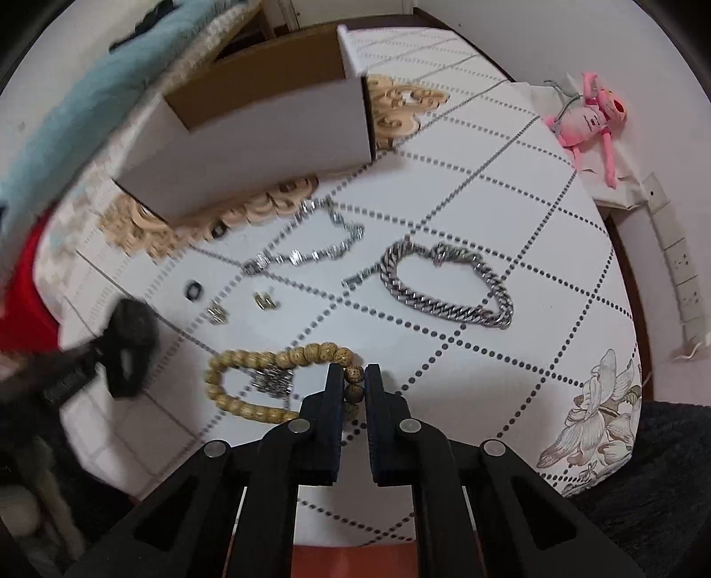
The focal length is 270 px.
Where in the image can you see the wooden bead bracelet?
(249, 359)

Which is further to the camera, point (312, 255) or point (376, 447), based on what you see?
point (312, 255)

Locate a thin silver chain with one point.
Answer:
(297, 257)

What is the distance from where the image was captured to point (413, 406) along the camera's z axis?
0.452 ft

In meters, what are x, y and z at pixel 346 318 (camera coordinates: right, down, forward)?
(-0.004, 0.009, 0.156)

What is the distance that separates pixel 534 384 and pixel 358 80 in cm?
20.1

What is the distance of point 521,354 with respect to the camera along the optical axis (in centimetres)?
13.6

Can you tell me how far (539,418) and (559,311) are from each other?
0.222 ft

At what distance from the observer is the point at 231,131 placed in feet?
0.444

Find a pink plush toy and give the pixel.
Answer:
(590, 115)

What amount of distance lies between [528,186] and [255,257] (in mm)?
206

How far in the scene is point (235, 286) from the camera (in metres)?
0.172

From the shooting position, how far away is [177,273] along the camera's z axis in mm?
183

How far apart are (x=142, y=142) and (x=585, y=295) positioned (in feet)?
1.117

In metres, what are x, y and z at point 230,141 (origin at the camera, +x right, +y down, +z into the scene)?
(-0.080, -0.105, 0.143)

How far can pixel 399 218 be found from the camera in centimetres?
16.8

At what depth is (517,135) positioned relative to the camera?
0.582 ft

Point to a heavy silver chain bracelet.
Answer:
(443, 284)

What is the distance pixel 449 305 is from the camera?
0.488 ft
